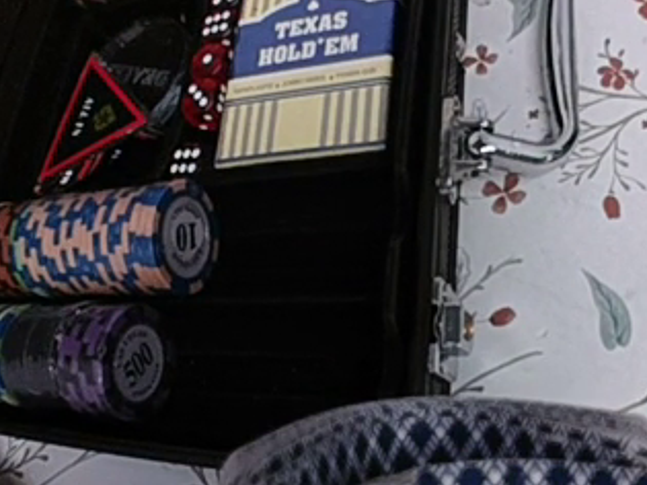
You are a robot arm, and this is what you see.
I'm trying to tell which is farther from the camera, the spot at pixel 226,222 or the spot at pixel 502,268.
spot at pixel 226,222
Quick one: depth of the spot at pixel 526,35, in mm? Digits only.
240
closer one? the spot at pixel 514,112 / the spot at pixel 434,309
spot at pixel 434,309
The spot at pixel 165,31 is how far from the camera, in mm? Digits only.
302
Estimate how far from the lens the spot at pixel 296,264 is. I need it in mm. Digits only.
240
